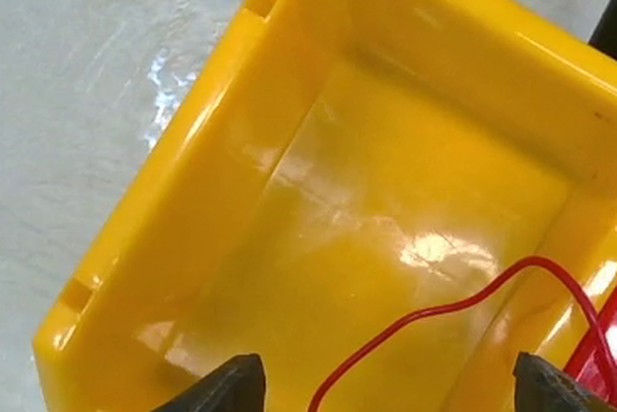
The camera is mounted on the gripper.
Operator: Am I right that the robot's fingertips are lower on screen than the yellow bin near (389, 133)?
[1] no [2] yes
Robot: 2
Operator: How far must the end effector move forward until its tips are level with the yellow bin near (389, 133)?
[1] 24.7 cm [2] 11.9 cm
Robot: 2
